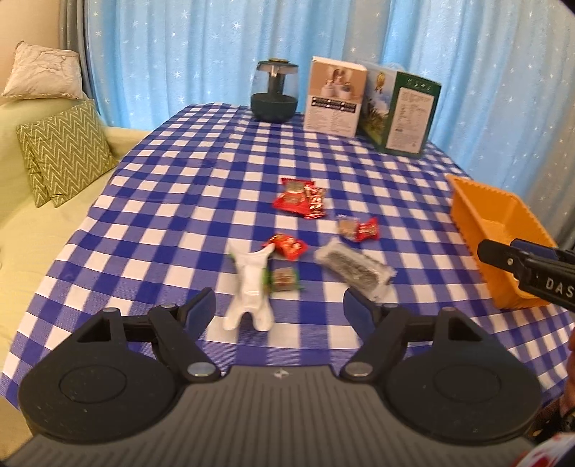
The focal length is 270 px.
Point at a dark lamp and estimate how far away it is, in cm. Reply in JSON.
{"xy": [274, 91], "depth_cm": 63.3}
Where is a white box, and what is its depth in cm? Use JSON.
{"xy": [336, 97], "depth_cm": 57.6}
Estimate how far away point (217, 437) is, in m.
0.04
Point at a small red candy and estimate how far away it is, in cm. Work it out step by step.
Position in the image: (289, 246)
Opposite edges: (274, 235), (301, 255)
Apparent span = sqrt((301 - 274)^2 + (255 - 235)^2) = 34 px
Real span ≈ 3.7 cm
Distance from the camera = focal length * real span / apparent span = 270 * 3.7 / 34 = 29.4 cm
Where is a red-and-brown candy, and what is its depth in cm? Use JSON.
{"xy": [359, 229], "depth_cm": 33.1}
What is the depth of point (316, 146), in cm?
55.8
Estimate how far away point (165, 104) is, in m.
1.02
